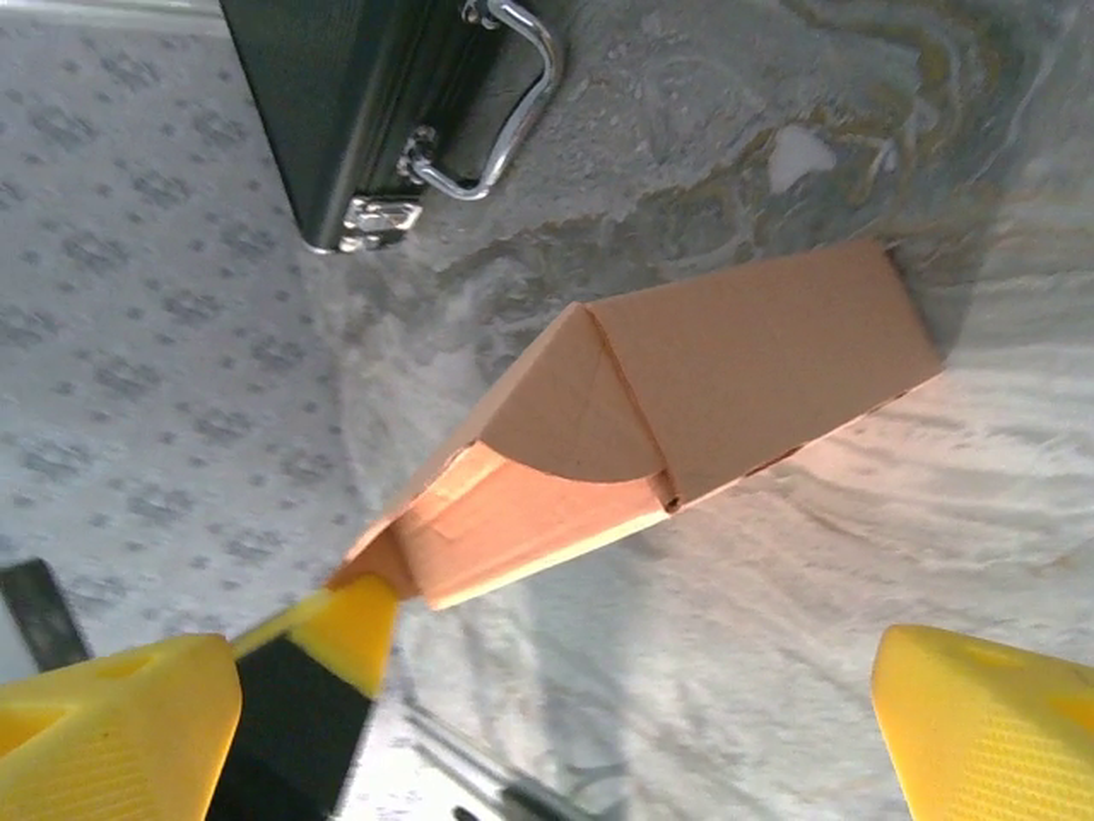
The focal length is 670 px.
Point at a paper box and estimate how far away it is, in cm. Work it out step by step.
Pixel: (658, 394)
Endpoints: (557, 318), (659, 521)
Span in the image = sqrt((659 - 557)^2 + (521 - 318)^2) = 227 px
Physical span: about 4.2 cm
Depth = focal length * physical span / span in the image = 670 * 4.2 / 227 = 12.4 cm
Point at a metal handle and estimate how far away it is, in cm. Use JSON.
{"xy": [530, 103], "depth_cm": 27.6}
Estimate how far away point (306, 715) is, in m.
0.197
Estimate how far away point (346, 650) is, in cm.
20.5
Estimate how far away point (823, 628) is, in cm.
22.4
